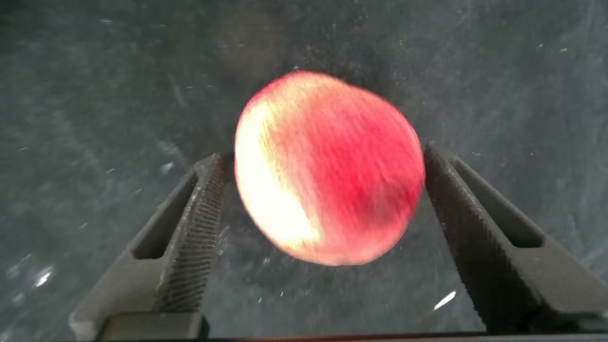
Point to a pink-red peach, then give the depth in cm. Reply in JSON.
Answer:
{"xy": [327, 180], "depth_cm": 9.1}

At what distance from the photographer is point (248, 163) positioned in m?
0.102

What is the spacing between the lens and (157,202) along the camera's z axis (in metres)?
0.133

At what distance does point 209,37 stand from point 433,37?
0.381ft

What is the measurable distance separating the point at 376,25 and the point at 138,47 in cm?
10.8

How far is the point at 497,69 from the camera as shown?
0.183 metres

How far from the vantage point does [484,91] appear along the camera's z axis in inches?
7.24

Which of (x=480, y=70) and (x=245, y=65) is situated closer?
(x=245, y=65)

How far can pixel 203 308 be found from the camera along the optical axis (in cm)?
15.2

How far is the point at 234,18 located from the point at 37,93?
0.256 feet

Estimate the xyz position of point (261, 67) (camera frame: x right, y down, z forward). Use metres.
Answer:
(-0.016, -0.045, 0.135)

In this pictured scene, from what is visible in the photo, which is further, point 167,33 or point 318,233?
point 167,33

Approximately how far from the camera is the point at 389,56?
0.156 meters

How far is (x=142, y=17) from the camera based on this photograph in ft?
0.378

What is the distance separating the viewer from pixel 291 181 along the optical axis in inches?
3.67

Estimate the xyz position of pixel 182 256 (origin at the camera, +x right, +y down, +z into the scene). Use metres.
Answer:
(-0.033, 0.024, 0.087)

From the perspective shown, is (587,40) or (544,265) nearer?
(544,265)

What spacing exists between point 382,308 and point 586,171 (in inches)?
7.82
